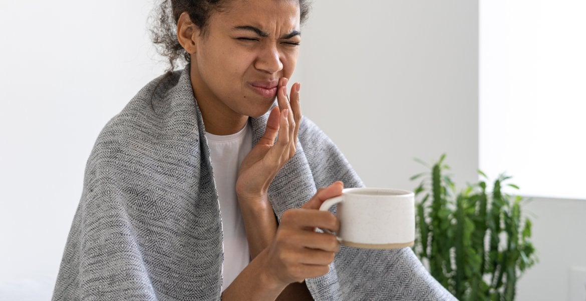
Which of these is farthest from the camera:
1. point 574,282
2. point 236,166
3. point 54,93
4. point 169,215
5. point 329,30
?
point 329,30

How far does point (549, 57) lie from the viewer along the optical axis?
8.41 feet

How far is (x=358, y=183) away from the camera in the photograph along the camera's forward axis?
1.43m

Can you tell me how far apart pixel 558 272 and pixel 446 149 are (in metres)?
0.70

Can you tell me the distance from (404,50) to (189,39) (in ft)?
5.52

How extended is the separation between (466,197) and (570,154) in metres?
0.77

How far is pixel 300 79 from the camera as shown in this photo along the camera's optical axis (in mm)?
3051

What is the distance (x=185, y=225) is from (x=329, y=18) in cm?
199

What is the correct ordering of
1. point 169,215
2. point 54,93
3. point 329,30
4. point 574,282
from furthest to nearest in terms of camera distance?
point 329,30, point 574,282, point 54,93, point 169,215

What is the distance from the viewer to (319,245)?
882 mm

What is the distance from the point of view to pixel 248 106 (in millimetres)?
1203

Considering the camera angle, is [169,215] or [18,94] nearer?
[169,215]

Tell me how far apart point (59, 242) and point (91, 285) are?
773 millimetres

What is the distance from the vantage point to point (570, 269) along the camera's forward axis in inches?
98.5

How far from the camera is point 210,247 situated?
118 centimetres

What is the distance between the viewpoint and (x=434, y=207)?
2105mm

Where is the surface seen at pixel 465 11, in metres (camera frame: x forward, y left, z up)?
(2.60, -0.76, 0.61)

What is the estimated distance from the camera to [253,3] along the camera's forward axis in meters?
1.14

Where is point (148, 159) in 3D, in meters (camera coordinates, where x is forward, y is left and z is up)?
(1.13, 0.28, -0.02)

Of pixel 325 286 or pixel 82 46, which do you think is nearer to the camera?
pixel 325 286

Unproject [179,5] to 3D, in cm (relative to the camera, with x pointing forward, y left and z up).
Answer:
(128, 25, 31)

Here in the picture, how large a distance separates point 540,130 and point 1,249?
85.4 inches
